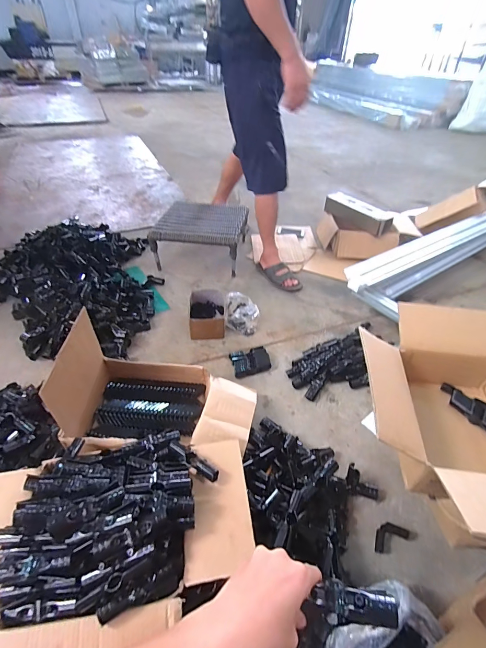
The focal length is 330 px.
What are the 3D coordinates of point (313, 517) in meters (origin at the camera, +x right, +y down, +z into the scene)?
(0.157, 0.429, 0.727)

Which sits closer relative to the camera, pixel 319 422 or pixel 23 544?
pixel 23 544

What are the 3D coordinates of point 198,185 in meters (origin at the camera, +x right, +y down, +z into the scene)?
(-0.344, -1.069, 2.528)

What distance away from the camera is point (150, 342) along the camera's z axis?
1.242 meters

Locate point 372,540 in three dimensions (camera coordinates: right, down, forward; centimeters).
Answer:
(29.9, 49.9, 75.7)

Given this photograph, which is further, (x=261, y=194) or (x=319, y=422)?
(x=261, y=194)

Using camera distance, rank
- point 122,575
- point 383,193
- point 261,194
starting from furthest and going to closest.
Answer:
1. point 383,193
2. point 261,194
3. point 122,575

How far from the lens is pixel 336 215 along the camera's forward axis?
1.776 metres

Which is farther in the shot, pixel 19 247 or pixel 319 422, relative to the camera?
pixel 19 247

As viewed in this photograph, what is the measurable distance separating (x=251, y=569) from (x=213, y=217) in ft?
5.007

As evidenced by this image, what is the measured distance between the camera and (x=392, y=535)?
0.772 metres

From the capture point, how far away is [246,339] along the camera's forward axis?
4.132 ft

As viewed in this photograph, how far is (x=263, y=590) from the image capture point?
0.311 metres

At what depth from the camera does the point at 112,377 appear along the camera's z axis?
1.016 m

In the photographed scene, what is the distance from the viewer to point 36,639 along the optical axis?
1.758 ft

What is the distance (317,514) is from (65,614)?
50.2 centimetres

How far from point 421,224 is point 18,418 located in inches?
76.98

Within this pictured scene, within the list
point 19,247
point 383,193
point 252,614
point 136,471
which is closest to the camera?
point 252,614

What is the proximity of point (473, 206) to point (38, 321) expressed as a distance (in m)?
1.984

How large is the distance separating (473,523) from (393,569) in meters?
0.302

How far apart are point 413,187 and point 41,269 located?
243.9cm

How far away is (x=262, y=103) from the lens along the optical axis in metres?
1.192

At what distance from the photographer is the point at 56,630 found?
1.783 feet
